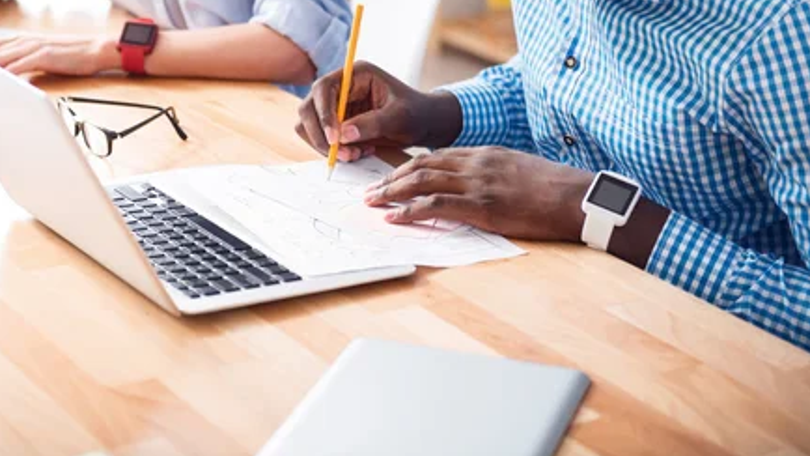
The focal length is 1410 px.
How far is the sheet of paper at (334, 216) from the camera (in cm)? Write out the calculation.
Opposite edges: (185, 173), (522, 252)
Real size ≈ 32.0 cm
Apparent size = √((522 - 185)² + (252 - 173)²) = 346 px
Distance from the camera = focal length · real size / apparent size = 1410 · 32.0 / 346 = 130.4 cm
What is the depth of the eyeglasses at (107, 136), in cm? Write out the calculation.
Opposite edges: (67, 124), (188, 135)
Real size ≈ 13.1 cm
Apparent size = √((188 - 67)² + (135 - 124)²) = 121 px
Distance from the camera = focal length · real size / apparent size = 1410 · 13.1 / 121 = 152.7 cm
